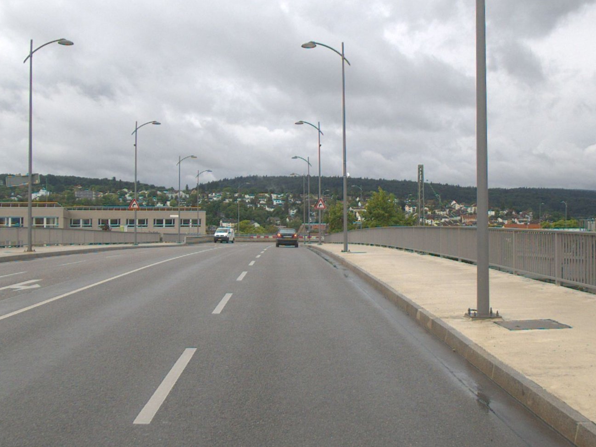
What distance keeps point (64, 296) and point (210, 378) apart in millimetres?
7188

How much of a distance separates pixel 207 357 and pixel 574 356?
12.9 ft

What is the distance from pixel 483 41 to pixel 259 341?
4767mm

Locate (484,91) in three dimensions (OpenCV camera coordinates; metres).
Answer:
(2.47, -1.67, 9.79)

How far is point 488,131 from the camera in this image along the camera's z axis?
32.5ft

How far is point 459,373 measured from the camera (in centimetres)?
779

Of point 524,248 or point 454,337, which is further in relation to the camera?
point 524,248

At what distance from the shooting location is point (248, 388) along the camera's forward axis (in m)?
6.99

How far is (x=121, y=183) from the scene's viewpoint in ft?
175

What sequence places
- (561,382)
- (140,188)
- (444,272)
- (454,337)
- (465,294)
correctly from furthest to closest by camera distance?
(140,188) → (444,272) → (465,294) → (454,337) → (561,382)

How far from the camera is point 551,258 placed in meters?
14.2

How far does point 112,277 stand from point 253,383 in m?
10.9

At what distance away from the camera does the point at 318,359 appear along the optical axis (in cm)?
839

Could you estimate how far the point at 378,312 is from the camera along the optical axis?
12124 mm

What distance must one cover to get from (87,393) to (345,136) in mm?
25813

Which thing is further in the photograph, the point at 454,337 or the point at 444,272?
the point at 444,272

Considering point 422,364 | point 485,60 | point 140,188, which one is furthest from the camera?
point 140,188

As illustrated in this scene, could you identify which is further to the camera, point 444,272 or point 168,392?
point 444,272

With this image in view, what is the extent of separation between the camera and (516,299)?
12.2 m

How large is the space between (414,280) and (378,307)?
3.61 metres

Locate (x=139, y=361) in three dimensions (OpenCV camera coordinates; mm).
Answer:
(-1725, 1432, 8093)

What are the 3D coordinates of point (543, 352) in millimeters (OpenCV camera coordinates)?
(2607, 1303, 7876)

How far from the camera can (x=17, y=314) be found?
36.8ft
